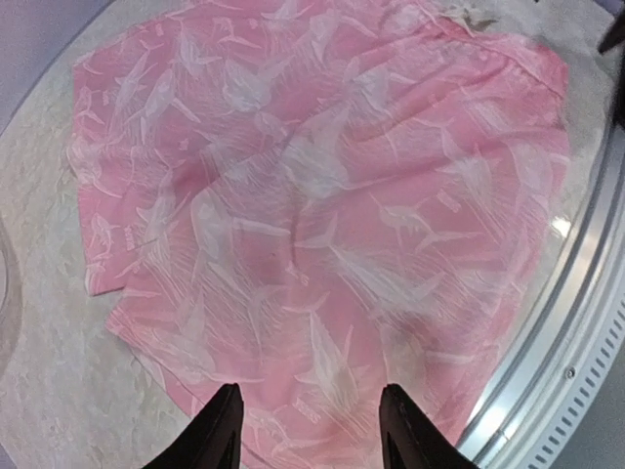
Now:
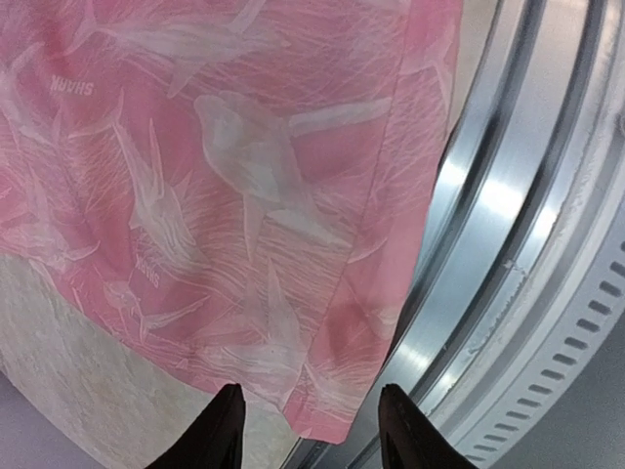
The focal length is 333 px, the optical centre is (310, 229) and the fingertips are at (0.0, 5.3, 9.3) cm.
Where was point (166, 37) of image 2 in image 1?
[375, 280]
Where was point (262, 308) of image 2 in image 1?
[371, 446]
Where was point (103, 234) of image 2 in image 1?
[269, 376]
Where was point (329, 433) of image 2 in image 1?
out of view
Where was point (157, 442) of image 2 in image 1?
out of view
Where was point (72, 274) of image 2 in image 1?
[204, 389]
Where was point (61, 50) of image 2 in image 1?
[294, 240]
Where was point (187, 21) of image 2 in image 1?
[392, 277]
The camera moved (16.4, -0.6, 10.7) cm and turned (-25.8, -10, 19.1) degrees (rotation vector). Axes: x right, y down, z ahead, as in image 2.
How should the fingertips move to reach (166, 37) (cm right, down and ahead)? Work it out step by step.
Match in image 1: (375, 280)
Lens distortion: too large to triangulate
Depth by eye ≈ 13.8 cm
Right of the camera ≈ -7.2 cm
Down from the camera ≈ -9.7 cm
From the fingertips = (right, down, depth) - fingertips = (-7.2, -9.7, 13.8) - (0.0, 5.3, 9.3) = (-7.2, -15.0, 4.5) cm
Would the fingertips close on that exact spot? no
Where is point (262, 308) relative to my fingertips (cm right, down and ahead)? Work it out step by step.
Match in image 1: (371, 446)
Lens distortion: too large to triangulate
Depth by eye ≈ 16.7 cm
Right of the camera ≈ -2.5 cm
Down from the camera ≈ 4.1 cm
From the fingertips = (right, down, depth) - fingertips = (-2.5, 4.1, 16.7) - (0.0, 5.3, 9.3) = (-2.5, -1.2, 7.4) cm
Would the fingertips close on that exact spot? no
